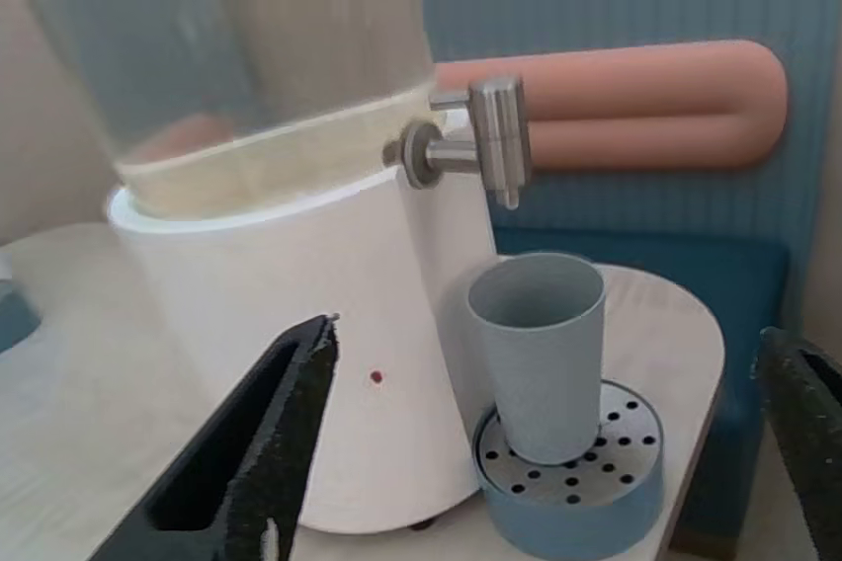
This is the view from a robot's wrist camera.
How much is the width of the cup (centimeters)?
6.5 centimeters
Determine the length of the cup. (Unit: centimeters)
12.6 centimeters
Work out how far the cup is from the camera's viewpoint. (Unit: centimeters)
38.9 centimeters
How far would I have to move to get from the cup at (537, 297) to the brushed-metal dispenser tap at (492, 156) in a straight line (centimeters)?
10.4 centimeters
